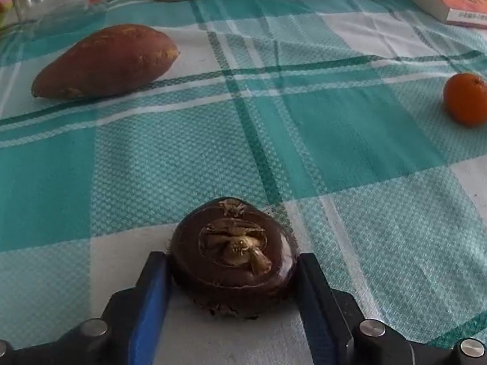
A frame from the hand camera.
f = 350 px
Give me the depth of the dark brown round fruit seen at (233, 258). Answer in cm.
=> approximately 10.8 cm
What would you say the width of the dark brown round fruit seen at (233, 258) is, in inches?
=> approximately 1.7 in
